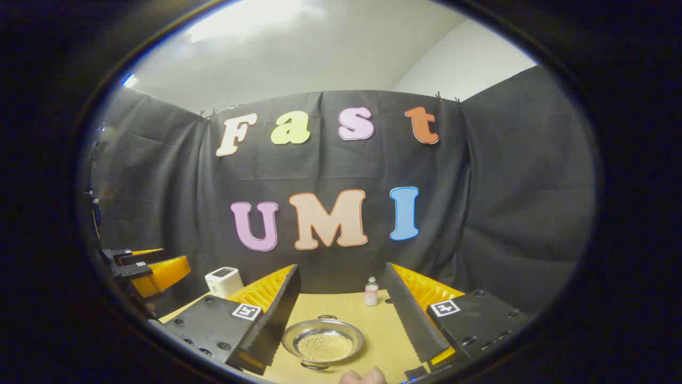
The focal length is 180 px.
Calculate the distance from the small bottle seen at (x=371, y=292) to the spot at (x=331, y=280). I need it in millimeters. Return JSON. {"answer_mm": 240}
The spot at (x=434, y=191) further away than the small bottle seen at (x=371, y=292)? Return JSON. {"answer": true}
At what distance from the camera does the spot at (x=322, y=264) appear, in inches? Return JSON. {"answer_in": 31.7}
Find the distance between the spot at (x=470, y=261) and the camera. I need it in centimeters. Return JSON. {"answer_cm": 70.2}
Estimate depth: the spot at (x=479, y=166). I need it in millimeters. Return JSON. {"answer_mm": 745}
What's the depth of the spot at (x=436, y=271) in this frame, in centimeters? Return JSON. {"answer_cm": 82.3}
